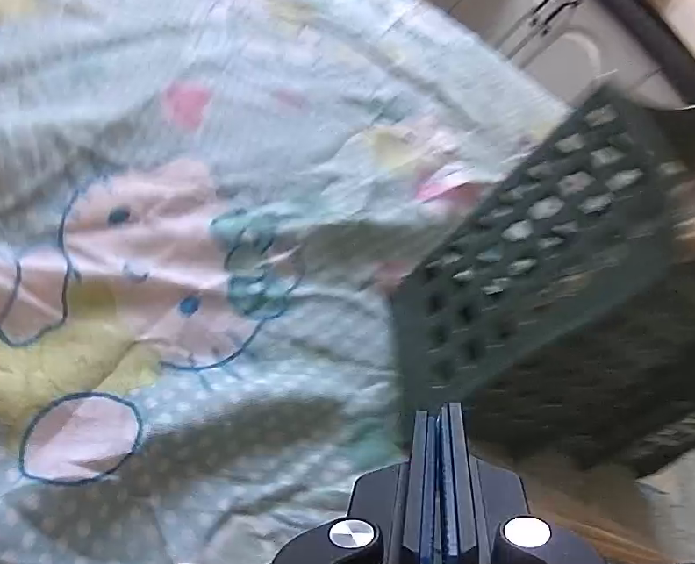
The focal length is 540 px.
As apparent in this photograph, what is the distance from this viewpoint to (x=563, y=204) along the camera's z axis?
151 millimetres

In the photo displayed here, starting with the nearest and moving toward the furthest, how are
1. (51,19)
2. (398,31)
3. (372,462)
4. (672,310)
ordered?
(672,310) < (372,462) < (51,19) < (398,31)

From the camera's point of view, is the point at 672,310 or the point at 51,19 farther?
the point at 51,19

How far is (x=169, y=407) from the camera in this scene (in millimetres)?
139

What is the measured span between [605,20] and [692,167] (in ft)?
3.270

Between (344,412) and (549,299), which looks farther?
(344,412)

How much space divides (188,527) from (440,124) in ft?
0.941

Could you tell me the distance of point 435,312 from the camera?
19.1cm

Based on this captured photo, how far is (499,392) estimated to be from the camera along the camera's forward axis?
0.165 meters

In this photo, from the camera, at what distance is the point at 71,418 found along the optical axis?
0.121 m

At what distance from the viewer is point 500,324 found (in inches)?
6.26

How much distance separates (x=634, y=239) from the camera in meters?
0.123

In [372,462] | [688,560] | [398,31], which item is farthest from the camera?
[398,31]

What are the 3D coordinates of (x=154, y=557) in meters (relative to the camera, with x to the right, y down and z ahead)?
(-0.049, 0.065, 0.113)

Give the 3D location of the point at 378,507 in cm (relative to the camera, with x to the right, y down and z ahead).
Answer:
(0.5, 4.0, 8.9)

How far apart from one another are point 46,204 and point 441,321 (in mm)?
138

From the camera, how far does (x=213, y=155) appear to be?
0.205m

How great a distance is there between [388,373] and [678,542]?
0.207 metres

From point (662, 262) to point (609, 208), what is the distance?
27 millimetres

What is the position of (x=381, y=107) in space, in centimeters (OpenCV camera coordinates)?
(1.8, -10.1, 30.3)

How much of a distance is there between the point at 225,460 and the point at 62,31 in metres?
0.186

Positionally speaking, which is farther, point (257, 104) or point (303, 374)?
point (257, 104)

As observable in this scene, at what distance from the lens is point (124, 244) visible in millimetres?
160
